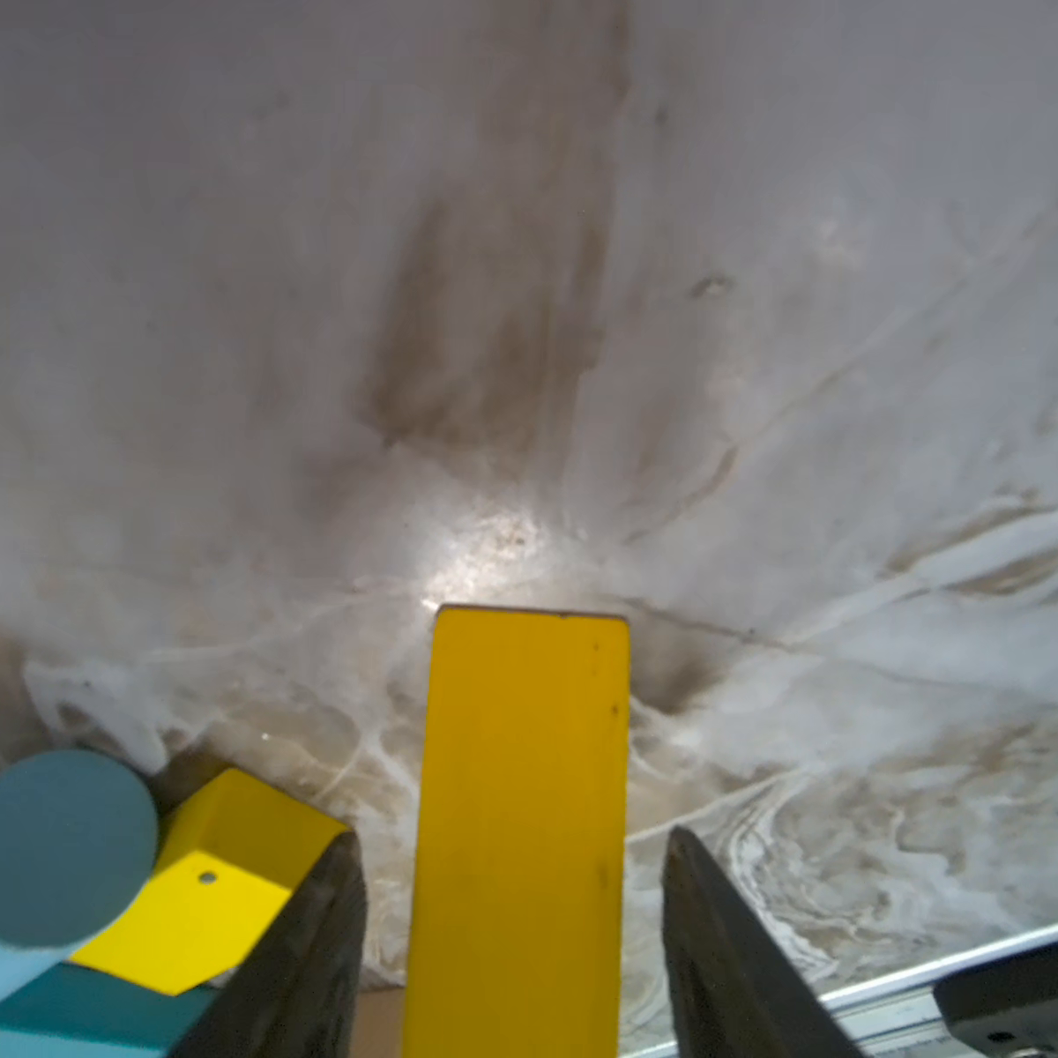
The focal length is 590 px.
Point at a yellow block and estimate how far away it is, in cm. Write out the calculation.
Pixel: (513, 972)
Edge pixels: (419, 832), (623, 840)
Size in pixels = √((623 - 419)² + (840 - 832)²) = 204 px
True size ≈ 2.8 cm
Distance = focal length · true size / size in pixels = 590 · 2.8 / 204 = 8.1 cm
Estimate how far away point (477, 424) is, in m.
0.071
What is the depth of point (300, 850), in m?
0.111
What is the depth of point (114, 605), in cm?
8.7
